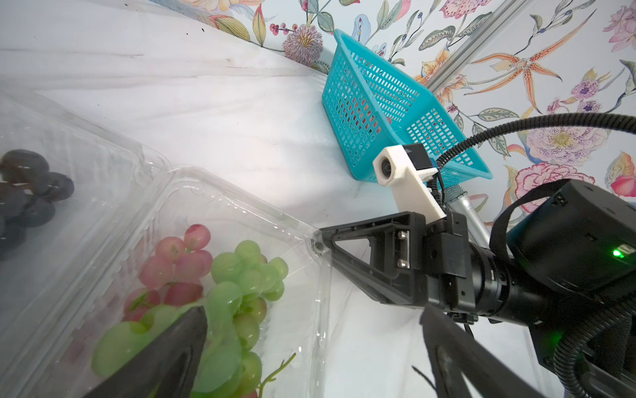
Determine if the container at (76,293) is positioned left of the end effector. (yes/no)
Yes
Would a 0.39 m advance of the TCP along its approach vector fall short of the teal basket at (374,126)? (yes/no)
No
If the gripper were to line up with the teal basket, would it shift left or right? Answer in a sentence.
To grasp the teal basket, the jaws have to slide right.
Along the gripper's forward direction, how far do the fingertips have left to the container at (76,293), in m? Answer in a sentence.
The along-axis distance from the fingertips to the container at (76,293) works out to 0.03 m.
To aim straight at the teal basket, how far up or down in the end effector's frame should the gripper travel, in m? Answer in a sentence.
To line the gripper up with the teal basket in its own frame, it must move 0.03 m up.
